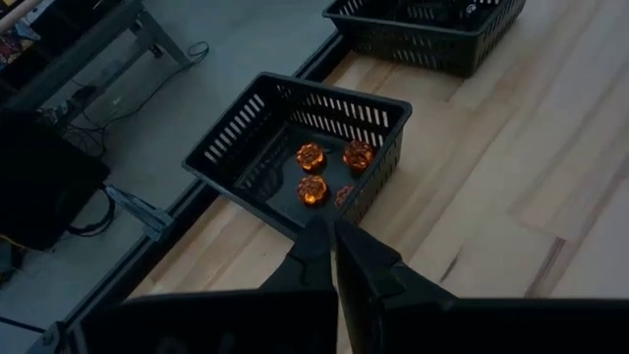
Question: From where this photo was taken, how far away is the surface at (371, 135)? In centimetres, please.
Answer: Close to 24.5 centimetres.

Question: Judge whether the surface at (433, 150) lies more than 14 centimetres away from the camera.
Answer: Yes

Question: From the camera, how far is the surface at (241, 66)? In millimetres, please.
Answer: Depth: 2059 millimetres.

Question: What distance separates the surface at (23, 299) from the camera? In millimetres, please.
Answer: 1641 millimetres.

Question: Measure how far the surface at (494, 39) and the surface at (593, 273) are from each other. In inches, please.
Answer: Roughly 7.3 inches in a straight line.

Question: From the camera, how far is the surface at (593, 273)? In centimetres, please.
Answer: Roughly 16.4 centimetres from the viewpoint.

